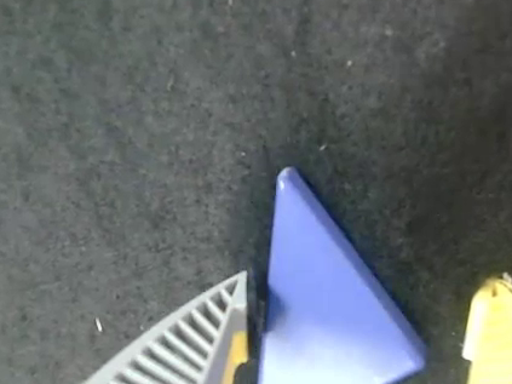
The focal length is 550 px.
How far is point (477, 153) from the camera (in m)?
0.11
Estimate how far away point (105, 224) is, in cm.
12.4
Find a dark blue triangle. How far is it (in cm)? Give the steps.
Pixel: (326, 317)
Edges: (267, 308), (409, 322)
Size in the image = √((409 - 267)² + (322 - 308)²) = 143 px
Physical size ≈ 3.0 cm
Distance = focal length · physical size / size in the image = 550 · 3.0 / 143 = 11.5 cm
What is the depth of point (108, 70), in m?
0.11
